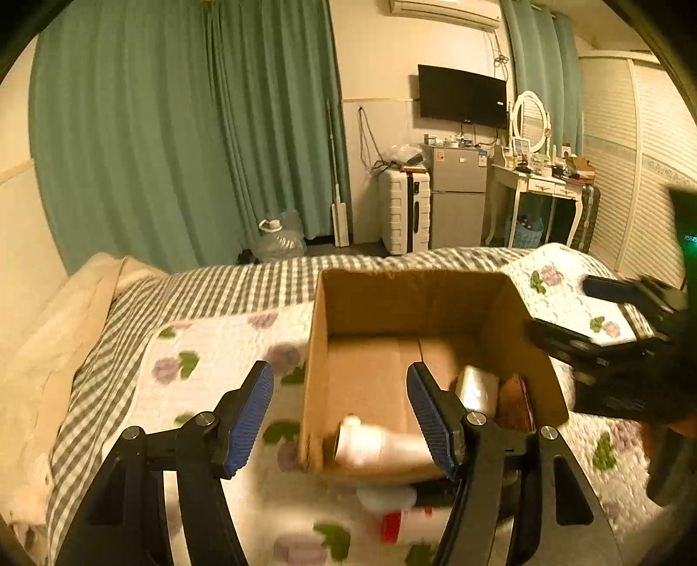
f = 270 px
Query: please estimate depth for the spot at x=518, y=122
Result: Close to 139.4 cm.
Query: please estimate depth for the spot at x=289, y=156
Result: Close to 184.8 cm.
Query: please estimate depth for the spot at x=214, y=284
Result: Close to 45.4 cm.
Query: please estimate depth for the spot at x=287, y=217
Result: Close to 188.5 cm.
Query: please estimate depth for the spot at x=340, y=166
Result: Close to 188.3 cm.
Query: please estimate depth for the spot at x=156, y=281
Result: Close to 52.0 cm.
